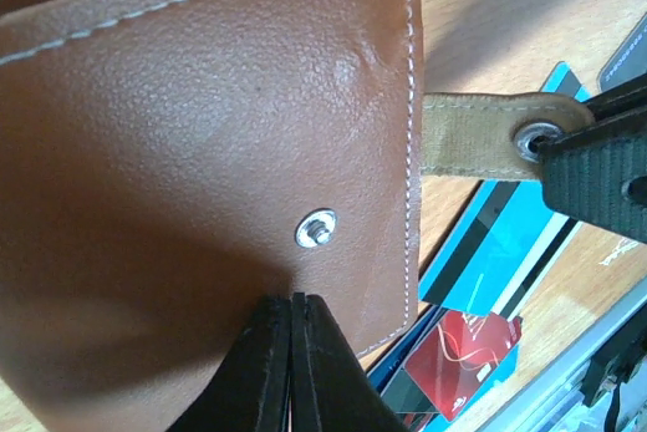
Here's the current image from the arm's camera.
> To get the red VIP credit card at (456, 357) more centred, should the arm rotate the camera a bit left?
no
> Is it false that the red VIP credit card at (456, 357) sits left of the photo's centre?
yes
